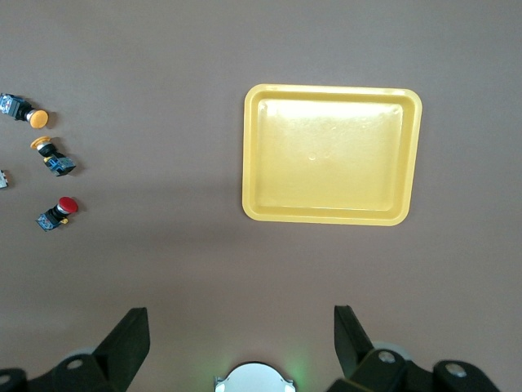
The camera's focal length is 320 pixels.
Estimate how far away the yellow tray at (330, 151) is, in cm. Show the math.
True span ≈ 33.2 cm
Edges: (244, 152), (415, 157)
Apparent span = √((415 - 244)² + (157 - 152)²) = 171 px
Distance from the camera = focal length × true span / apparent span = 320 × 33.2 / 171 = 62.1 cm
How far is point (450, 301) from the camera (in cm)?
68.5
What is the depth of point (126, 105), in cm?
62.5
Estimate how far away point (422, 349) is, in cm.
71.2
